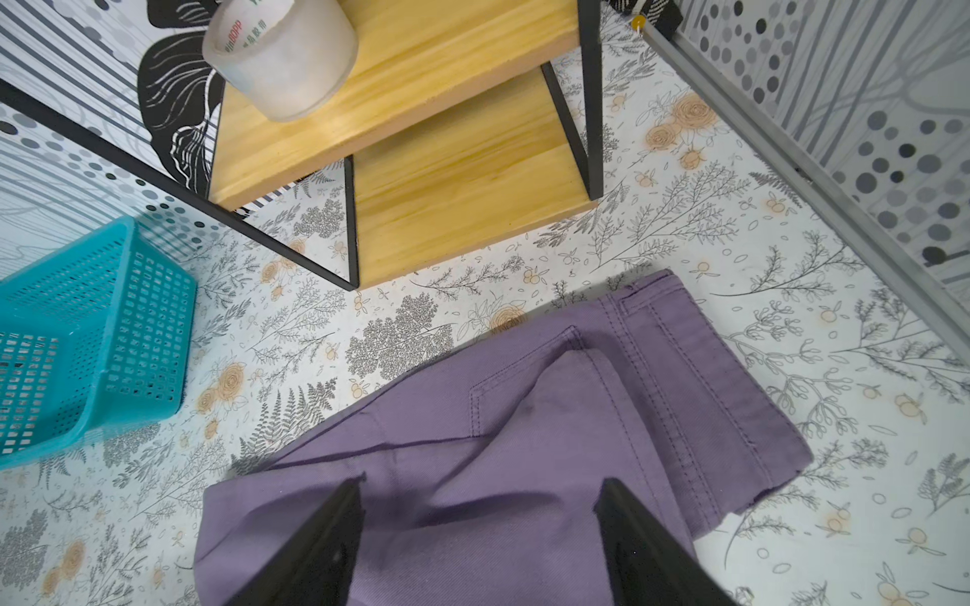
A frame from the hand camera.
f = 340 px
Operator: Work out the vector from the gripper's fingertips to the tape roll, giving x, y, z in cm along the camera axes x right, y up, z backward.
Robot: -12.7, 20.2, -12.0
